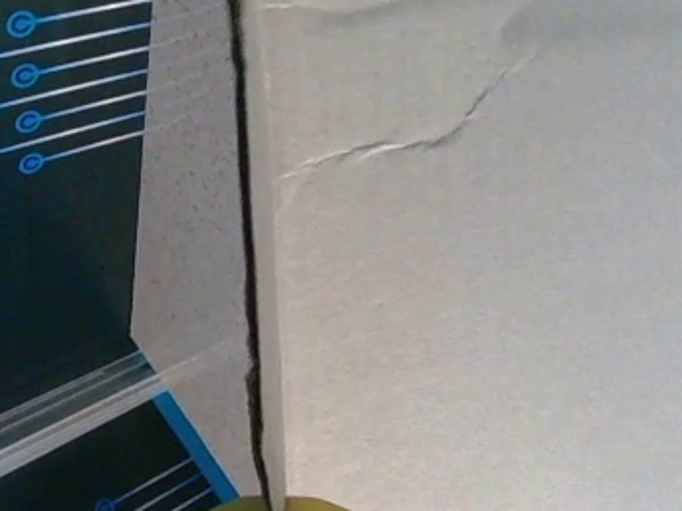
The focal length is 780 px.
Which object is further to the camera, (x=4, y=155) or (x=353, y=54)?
(x=4, y=155)

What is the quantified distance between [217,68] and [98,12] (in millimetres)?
85

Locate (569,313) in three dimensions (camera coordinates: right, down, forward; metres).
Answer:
(0.039, 0.010, 0.137)

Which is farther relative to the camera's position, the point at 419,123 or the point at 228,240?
the point at 228,240

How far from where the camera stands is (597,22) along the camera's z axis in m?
0.132

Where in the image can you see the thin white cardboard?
(548, 270)

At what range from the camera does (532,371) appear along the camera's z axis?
134 mm

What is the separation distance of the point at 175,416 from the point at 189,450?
0.036 meters

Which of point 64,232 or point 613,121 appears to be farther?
point 64,232

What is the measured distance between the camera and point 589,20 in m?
0.131

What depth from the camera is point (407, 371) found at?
0.119 metres

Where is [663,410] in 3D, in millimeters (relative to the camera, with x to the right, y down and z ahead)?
(62, 30, 156)

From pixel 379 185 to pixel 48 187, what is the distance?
0.478 metres

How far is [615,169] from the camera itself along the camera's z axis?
13.8 centimetres

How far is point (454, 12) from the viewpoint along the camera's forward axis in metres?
0.117

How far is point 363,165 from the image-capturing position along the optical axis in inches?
4.39

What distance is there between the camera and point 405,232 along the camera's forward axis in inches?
4.57
